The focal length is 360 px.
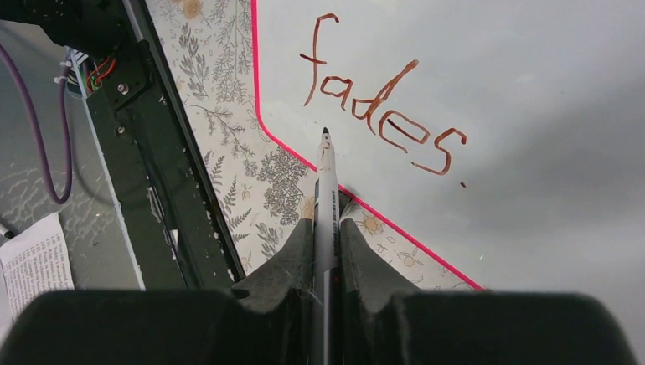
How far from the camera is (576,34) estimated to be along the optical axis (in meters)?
0.156

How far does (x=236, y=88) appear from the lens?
1.394 feet

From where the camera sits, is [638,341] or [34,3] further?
[34,3]

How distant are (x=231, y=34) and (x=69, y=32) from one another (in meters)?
0.189

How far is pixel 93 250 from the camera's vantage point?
1.575 feet

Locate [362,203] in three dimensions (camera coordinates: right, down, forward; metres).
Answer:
(0.036, 0.019, 0.330)

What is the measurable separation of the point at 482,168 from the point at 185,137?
360mm

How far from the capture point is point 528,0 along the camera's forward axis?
16.1cm

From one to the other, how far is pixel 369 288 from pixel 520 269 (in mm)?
217

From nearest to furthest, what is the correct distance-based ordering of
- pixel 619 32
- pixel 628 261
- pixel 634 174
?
pixel 619 32, pixel 634 174, pixel 628 261

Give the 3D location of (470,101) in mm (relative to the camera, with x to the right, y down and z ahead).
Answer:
(85, -47, 206)

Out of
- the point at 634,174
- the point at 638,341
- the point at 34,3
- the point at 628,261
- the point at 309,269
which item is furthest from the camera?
the point at 34,3

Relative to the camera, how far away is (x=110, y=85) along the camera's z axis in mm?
493

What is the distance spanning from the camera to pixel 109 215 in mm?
476

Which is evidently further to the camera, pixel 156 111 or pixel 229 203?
pixel 156 111

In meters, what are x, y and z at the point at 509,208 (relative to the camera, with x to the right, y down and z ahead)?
(0.119, 0.016, 0.227)

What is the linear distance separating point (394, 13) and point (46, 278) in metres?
0.563

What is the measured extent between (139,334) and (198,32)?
49.0 cm

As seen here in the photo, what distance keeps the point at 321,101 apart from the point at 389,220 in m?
0.118

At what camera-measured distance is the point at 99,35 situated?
461mm

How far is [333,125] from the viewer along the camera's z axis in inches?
11.78

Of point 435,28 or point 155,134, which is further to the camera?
point 155,134

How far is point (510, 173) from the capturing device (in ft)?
0.702
